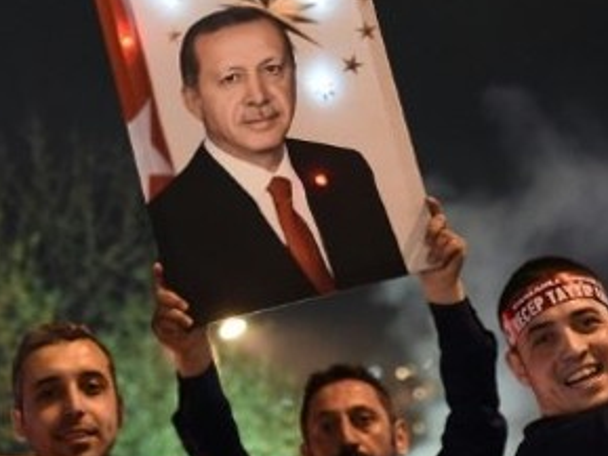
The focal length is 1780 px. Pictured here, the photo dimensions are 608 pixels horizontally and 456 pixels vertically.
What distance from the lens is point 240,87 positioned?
4769 mm

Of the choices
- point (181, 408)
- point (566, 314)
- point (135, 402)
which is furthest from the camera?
point (135, 402)

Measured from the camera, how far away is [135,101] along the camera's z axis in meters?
4.76

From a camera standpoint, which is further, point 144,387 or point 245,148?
point 144,387

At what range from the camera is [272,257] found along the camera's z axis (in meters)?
4.67

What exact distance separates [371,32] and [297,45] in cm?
20

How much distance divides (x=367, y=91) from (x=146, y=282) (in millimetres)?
25267

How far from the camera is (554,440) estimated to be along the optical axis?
4029 mm

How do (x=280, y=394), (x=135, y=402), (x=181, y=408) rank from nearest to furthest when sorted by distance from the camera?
1. (x=181, y=408)
2. (x=135, y=402)
3. (x=280, y=394)

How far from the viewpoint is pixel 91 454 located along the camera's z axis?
189 inches

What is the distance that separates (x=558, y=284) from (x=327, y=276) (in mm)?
675

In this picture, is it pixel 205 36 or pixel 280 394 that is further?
pixel 280 394

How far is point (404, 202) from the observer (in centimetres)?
464

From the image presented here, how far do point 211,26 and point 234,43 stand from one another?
0.25 ft

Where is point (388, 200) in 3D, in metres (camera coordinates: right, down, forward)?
(0.22, -0.07, 4.65)

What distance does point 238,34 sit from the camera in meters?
4.80

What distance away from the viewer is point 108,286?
95.7ft

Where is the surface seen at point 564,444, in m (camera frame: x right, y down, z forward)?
(0.59, 0.49, 3.99)

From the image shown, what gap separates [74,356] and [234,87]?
84cm

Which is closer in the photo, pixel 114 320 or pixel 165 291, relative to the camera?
pixel 165 291

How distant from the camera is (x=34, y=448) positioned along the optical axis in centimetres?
490

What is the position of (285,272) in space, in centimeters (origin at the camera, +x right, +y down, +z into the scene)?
(-5, 12, 465)

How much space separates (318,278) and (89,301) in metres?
24.6
